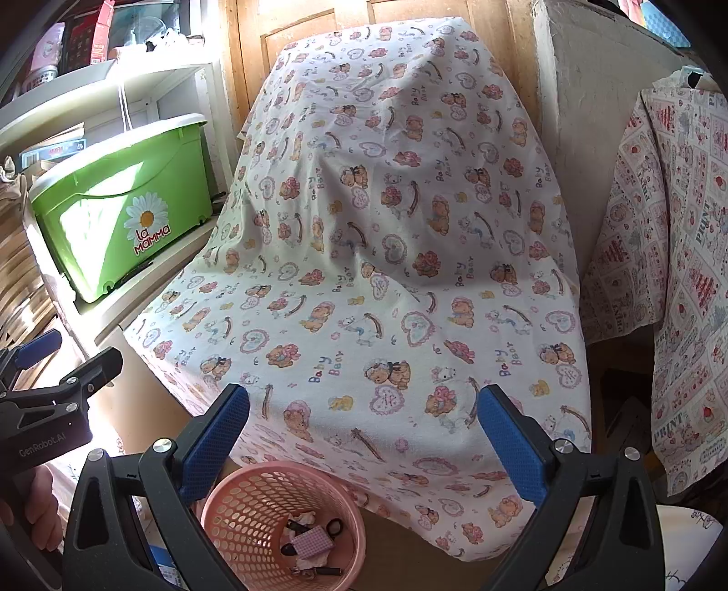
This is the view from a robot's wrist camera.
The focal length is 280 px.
What's the 3D distance the spot at x=331, y=315 to the spot at x=173, y=357? Measure in millimetres. Just the number.
190
How far off is the spot at x=331, y=315 from whoever took this picture? Measure in millimetres. Just the number.
293
depth from camera for the spot at x=237, y=348
Measure in millimetres. Just the number.
264
What's the camera's distance to the spot at x=239, y=238? Measure in millimetres. Just the number.
398
